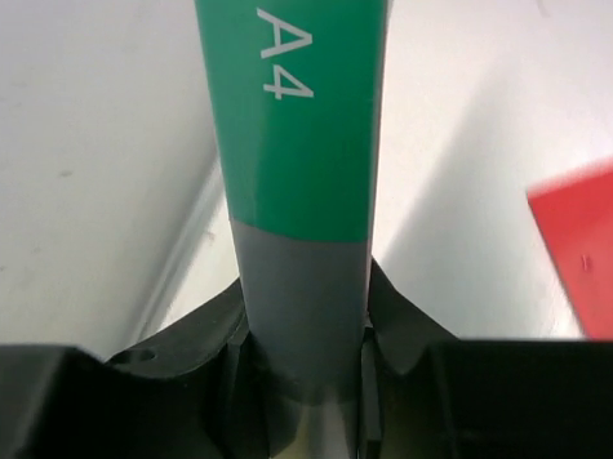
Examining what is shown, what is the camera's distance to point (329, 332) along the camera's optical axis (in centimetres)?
8.9

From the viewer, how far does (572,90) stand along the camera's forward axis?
42.2 centimetres

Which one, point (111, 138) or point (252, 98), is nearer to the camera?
point (252, 98)

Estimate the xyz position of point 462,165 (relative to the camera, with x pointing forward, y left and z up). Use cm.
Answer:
(44.9, -14.2, 5.8)

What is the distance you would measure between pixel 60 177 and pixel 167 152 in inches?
4.74

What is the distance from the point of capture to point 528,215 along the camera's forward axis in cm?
41.3

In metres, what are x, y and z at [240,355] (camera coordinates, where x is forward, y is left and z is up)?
(0.088, 0.011, -0.021)

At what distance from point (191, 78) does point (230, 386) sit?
52.9 cm

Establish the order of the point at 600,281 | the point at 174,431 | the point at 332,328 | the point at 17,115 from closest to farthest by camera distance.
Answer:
1. the point at 174,431
2. the point at 332,328
3. the point at 600,281
4. the point at 17,115

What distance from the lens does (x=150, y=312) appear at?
1.885ft

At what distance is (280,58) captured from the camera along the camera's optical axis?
0.061 metres

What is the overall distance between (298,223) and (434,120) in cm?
42.8

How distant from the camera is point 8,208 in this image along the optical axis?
0.451 m

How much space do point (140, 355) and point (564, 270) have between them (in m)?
0.385

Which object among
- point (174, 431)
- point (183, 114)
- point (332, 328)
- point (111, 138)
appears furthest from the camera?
point (183, 114)

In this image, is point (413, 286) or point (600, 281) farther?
point (413, 286)

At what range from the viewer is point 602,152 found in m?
0.399

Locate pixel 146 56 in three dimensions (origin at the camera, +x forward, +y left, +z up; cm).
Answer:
(50.8, 16.1, 17.5)

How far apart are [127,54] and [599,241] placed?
1.495 ft

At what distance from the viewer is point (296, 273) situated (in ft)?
0.269

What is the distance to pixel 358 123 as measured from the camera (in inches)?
2.62

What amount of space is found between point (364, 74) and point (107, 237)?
52.5 centimetres

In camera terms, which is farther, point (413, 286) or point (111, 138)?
point (111, 138)
